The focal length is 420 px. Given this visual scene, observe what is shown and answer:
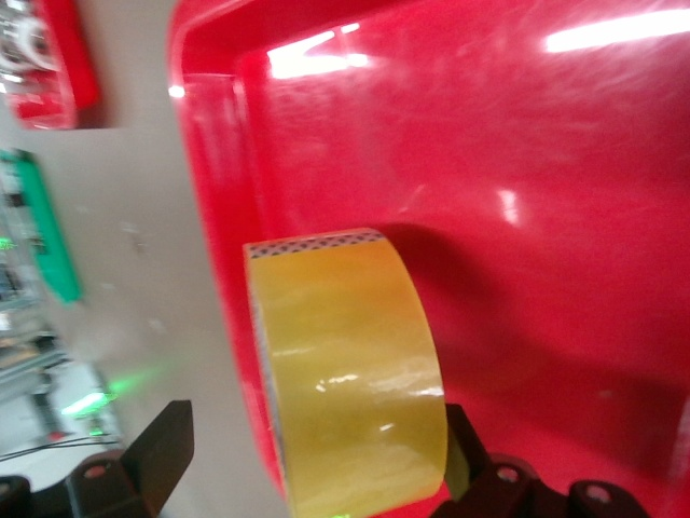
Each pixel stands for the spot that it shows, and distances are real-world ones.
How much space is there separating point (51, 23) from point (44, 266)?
0.743 meters

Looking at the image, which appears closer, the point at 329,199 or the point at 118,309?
the point at 329,199

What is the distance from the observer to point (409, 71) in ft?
0.502

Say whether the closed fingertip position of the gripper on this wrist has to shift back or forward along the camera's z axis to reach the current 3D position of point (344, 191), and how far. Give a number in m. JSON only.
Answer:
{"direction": "forward", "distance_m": 0.035}

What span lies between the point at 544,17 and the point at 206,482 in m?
0.703

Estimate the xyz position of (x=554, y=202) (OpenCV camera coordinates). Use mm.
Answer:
(65, -18, 130)

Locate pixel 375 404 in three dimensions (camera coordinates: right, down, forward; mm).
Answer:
(8, 39, 113)

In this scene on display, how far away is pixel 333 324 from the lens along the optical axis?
0.389 feet

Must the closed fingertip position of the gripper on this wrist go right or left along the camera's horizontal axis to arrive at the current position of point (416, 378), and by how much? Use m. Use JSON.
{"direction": "right", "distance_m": 0.030}

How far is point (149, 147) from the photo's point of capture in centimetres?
36.2

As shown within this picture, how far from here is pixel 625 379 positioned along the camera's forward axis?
132mm

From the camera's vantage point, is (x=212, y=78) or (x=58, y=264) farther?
(x=58, y=264)

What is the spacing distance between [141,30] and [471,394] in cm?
32.8

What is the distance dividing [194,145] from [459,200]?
0.154m

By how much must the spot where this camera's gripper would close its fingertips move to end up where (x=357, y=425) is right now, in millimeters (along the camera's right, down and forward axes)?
(13, -15, -52)

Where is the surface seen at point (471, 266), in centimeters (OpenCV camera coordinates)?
(4.8, 0.2, 16.1)

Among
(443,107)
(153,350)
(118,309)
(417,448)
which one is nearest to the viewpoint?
(417,448)

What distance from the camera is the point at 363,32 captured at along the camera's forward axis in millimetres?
162

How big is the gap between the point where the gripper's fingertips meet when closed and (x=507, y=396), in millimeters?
76

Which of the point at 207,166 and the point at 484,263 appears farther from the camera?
the point at 207,166

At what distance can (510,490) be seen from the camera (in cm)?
9.8

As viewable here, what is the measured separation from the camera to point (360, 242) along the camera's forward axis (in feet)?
0.469

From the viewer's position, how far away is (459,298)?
17.0 centimetres

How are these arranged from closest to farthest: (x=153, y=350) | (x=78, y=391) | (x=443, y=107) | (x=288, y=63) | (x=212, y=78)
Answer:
1. (x=443, y=107)
2. (x=288, y=63)
3. (x=212, y=78)
4. (x=153, y=350)
5. (x=78, y=391)

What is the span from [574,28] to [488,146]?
0.040m

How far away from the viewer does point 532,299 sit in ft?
0.483
